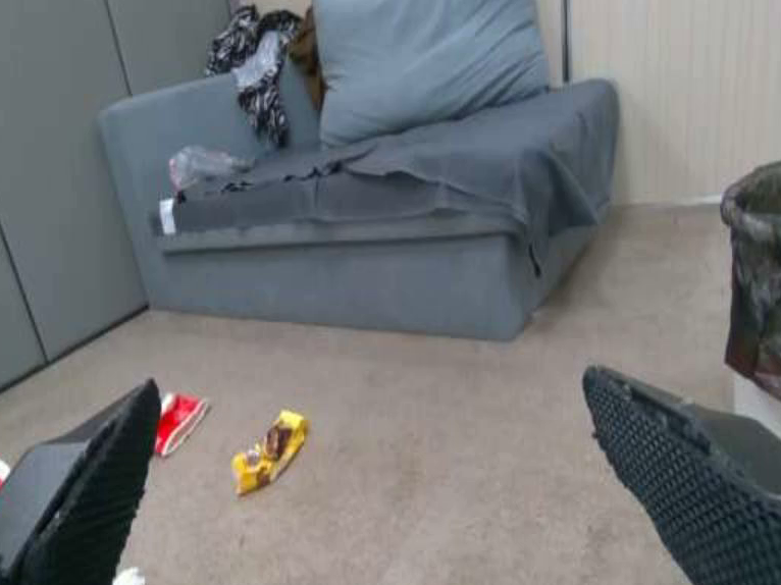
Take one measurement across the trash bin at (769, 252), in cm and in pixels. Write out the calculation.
Physical size ≈ 21.2 cm
Edge pixels: (769, 165), (769, 392)
Apparent size = 392 − 165 = 227 px
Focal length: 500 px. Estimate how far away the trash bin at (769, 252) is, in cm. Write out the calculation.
Distance from the camera = focal length × physical size / apparent size = 500 × 21.2 / 227 = 46.7 cm
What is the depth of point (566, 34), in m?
1.425
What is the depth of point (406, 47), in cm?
144.5
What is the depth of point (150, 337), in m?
1.549
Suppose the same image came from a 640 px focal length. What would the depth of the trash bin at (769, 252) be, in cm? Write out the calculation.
Distance from the camera = focal length × physical size / apparent size = 640 × 21.2 / 227 = 59.8 cm
